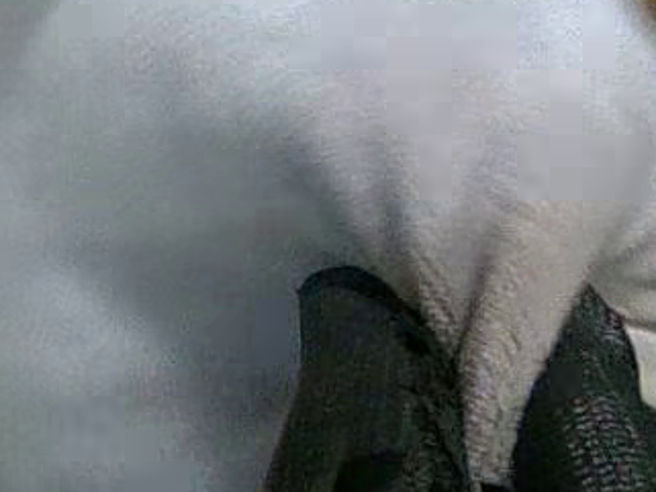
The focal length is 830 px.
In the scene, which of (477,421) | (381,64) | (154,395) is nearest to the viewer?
(477,421)

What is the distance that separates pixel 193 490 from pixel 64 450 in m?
0.021

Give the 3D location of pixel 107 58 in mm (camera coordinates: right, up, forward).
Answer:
(-28, 24, 106)

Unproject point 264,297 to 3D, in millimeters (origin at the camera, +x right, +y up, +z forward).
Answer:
(-7, -6, 98)

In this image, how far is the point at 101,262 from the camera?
0.108 m

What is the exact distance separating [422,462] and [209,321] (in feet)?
0.160

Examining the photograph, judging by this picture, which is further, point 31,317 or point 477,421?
point 31,317

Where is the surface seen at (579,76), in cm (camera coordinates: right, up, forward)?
(2.5, 1.7, 8.1)

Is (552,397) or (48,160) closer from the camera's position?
(552,397)

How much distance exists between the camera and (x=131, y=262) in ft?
0.352

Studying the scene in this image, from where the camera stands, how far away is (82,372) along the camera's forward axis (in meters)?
0.111

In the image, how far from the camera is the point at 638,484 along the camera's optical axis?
60mm

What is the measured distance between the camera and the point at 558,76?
0.081m

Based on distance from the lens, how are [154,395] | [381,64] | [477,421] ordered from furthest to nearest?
[154,395]
[381,64]
[477,421]

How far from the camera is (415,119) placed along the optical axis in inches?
3.20

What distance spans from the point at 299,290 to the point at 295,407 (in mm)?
21

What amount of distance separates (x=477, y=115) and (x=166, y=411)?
0.182ft

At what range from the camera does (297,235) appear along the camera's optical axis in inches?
3.56

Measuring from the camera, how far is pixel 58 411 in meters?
0.114

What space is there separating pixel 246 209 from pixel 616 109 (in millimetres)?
42

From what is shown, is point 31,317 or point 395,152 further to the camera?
point 31,317

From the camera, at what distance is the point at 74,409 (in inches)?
4.43

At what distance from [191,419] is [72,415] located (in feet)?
0.061
